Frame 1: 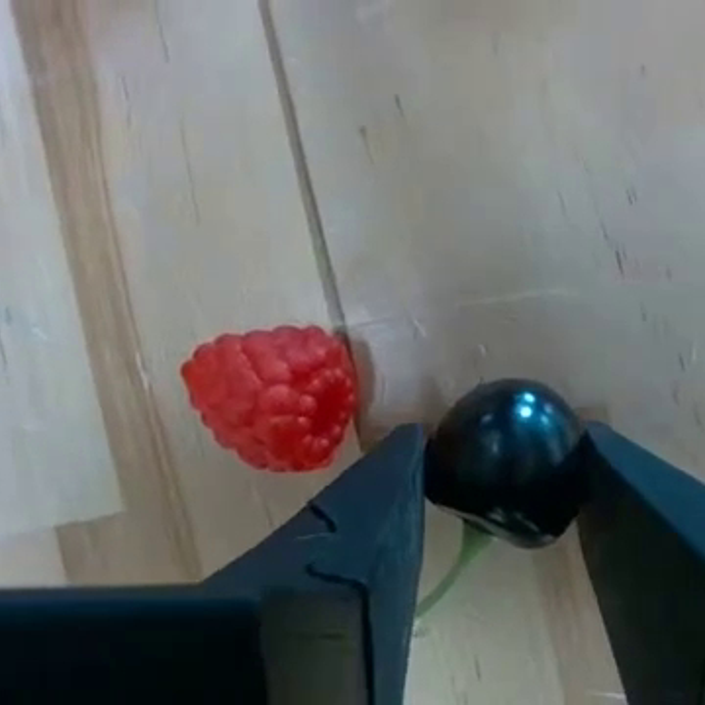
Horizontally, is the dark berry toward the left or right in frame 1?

right

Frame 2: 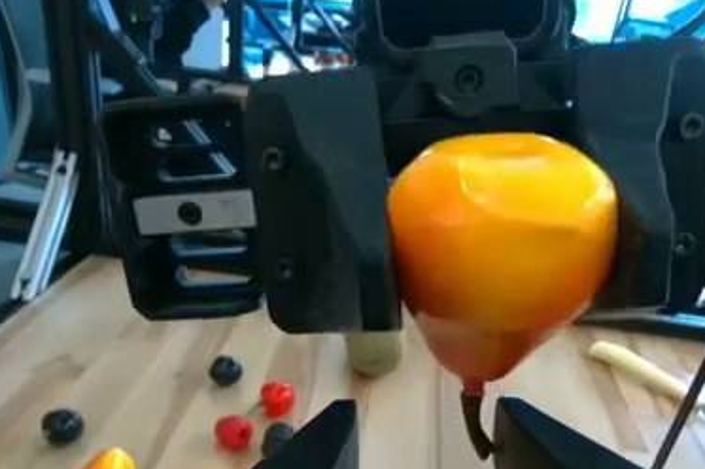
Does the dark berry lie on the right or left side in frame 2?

left

